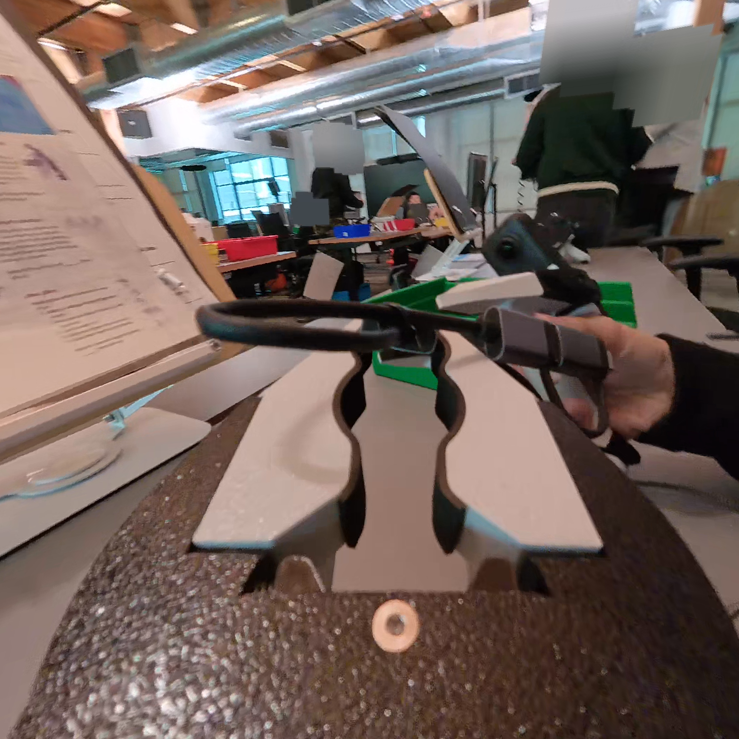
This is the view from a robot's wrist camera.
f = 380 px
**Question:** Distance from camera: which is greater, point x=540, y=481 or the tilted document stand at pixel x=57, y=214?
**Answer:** The tilted document stand at pixel x=57, y=214 is the more distant one.

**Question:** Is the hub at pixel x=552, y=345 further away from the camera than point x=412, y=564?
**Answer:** No.

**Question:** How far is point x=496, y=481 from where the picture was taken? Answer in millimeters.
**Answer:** The camera is 73 mm from point x=496, y=481.

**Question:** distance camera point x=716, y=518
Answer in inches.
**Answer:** The depth is 9.3 in.

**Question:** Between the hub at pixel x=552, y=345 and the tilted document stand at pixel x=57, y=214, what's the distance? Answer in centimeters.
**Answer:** They're about 41.2 cm apart.

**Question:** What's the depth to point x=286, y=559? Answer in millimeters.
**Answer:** Point x=286, y=559 sits about 63 mm away.

